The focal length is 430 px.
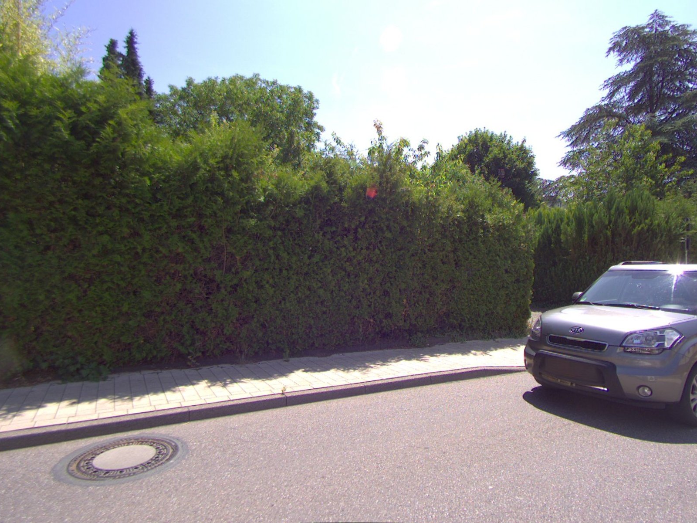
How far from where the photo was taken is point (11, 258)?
192 inches

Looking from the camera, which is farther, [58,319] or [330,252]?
[330,252]

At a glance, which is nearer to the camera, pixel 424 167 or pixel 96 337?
pixel 96 337

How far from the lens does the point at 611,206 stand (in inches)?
506

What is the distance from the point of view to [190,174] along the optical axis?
5715 millimetres

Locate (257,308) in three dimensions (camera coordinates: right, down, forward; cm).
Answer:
(-134, 66, 629)

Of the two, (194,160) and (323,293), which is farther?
(323,293)

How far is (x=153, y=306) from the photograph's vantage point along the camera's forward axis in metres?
5.67

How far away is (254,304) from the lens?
6.25m

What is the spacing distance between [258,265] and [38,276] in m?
2.62

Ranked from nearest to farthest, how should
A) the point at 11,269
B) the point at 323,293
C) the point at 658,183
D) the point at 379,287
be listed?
the point at 11,269
the point at 323,293
the point at 379,287
the point at 658,183

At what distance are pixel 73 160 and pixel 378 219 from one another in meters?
4.42

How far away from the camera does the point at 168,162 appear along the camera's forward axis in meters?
5.75

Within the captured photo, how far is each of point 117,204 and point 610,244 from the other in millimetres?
13263

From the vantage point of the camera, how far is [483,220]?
8.56 meters

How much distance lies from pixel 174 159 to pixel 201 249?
46.6 inches

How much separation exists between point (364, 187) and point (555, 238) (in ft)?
32.1

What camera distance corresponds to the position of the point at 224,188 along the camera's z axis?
5987 mm

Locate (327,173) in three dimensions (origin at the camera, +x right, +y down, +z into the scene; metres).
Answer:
(-0.34, -1.37, 6.98)

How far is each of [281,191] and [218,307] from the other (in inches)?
72.2

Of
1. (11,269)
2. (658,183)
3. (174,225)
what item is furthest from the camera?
(658,183)

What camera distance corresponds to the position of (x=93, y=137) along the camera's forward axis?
5209 mm

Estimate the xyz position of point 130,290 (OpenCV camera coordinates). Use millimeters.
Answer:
(-2799, 362, 5555)
